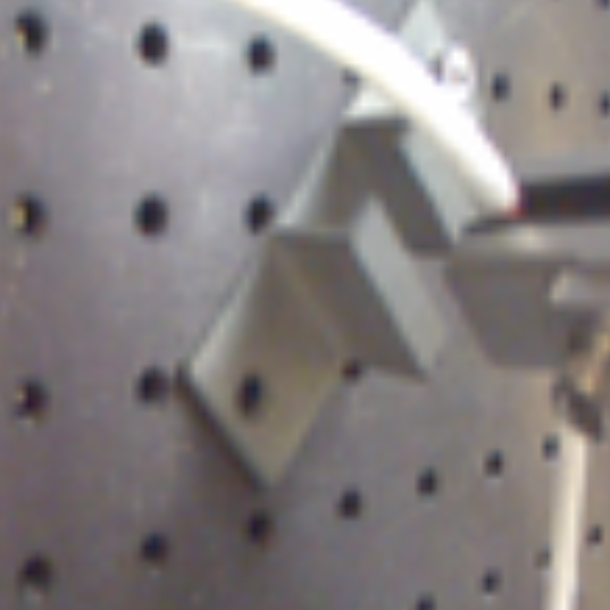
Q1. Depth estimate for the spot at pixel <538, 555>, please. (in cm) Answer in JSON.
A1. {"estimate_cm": 25.0}

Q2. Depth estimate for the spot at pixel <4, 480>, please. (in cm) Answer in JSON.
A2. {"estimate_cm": 15.3}

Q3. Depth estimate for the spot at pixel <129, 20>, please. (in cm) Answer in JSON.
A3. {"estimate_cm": 16.3}

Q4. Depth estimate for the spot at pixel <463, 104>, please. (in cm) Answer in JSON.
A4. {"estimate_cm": 21.4}

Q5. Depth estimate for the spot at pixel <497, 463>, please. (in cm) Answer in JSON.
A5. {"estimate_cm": 23.9}

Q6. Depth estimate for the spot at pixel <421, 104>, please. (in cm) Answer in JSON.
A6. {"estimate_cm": 13.1}

